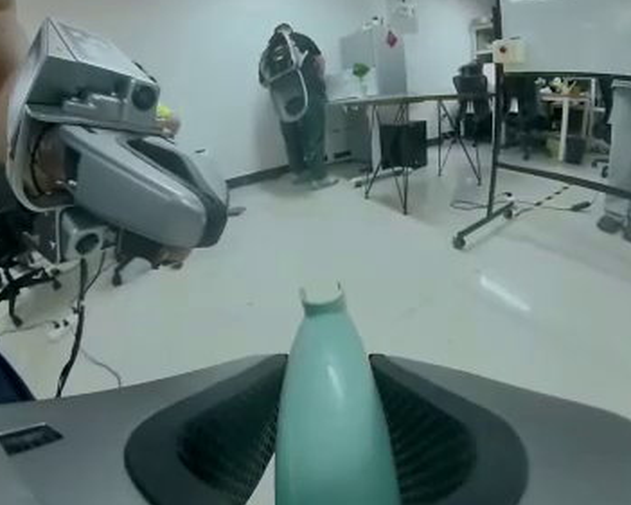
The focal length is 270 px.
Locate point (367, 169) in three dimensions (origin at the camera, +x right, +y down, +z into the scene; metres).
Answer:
(0.749, -1.182, 3.745)

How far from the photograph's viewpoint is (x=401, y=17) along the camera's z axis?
11.528 ft

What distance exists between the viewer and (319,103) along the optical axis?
286.9cm

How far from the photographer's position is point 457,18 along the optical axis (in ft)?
12.907

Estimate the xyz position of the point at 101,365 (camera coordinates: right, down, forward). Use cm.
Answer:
(-117.2, 65.5, 126.9)

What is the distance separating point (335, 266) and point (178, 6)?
12.699ft

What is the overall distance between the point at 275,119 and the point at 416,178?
2.204 meters

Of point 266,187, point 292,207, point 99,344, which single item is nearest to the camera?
point 99,344

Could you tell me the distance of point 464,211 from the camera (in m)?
2.156

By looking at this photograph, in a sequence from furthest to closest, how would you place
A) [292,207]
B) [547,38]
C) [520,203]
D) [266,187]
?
1. [266,187]
2. [292,207]
3. [520,203]
4. [547,38]

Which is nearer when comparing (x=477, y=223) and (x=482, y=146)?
(x=477, y=223)

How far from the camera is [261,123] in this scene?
3.664 meters

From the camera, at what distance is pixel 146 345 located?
1.385 metres

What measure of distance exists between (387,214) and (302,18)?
3.277m

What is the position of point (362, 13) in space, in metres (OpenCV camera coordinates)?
(0.733, -3.825, 3.371)

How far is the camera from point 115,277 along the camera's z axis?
77.08 inches

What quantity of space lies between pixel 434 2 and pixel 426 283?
5.517 meters

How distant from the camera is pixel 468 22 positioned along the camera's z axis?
4.058m

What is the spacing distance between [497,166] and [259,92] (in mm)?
3277

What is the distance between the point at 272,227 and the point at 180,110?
89.46 inches

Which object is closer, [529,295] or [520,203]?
[529,295]

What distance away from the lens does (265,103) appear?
11.623 ft

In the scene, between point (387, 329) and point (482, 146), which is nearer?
point (387, 329)
